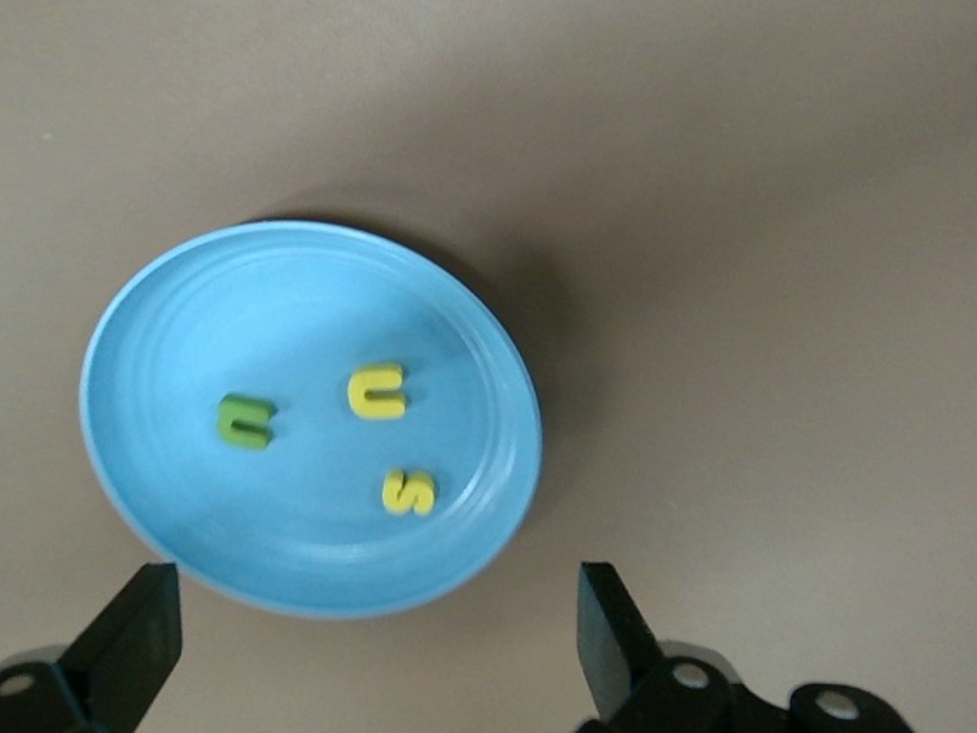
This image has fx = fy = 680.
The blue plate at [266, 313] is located 15.0 cm from the end effector's fingertips.
